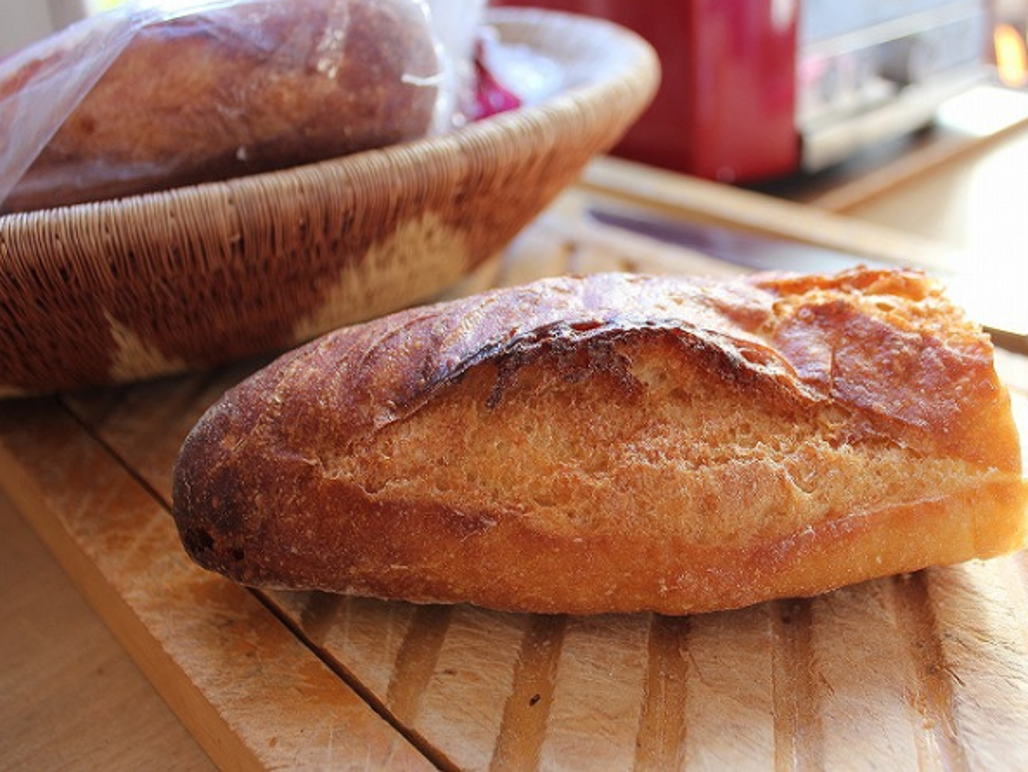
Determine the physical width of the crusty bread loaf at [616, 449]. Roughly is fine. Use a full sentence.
In reality, the crusty bread loaf at [616, 449] is 72 mm wide.
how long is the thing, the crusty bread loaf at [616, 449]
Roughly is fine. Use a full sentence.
Based on the photo, the length of the crusty bread loaf at [616, 449] is estimated at 180 mm.
